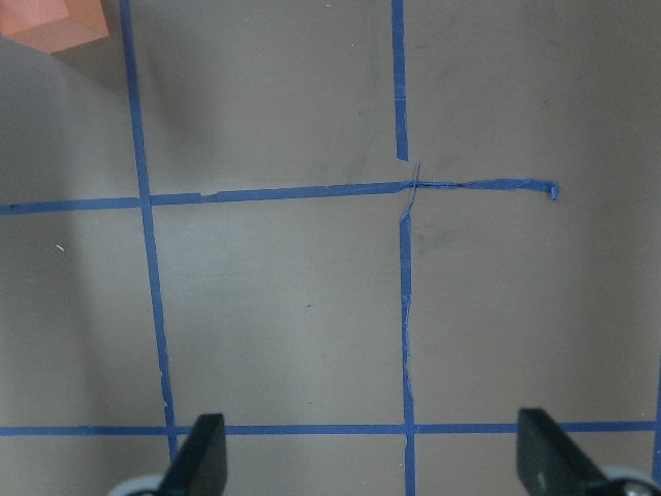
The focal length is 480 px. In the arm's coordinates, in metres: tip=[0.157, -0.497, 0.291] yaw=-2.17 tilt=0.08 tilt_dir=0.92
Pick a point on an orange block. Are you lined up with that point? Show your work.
Orange block: at (52, 26)
Going straight down, the gripper lands at: (373, 279)
Offset right in the picture ~ -0.252 m
Offset up in the picture ~ 0.219 m
Picture right, in the arm's axes = (cos(yaw), sin(yaw)) = (cos(-2.17), sin(-2.17)) = (-0.564, -0.826)
Picture up, in the arm's axes = (-sin(yaw), cos(yaw)) = (0.826, -0.564)
Move = offset right * picture right + offset up * picture up = -0.252 * (-0.564, -0.826) + 0.219 * (0.826, -0.564) = (0.323, 0.085) m
Goal = tip + move = (0.157, -0.497) + (0.323, 0.085) = (0.480, -0.412) m
Distance to move = sqrt(0.323**2 + 0.085**2) = 0.334 m
Lined up (within 0.02 m)? 0.334 >= 0.02, so no
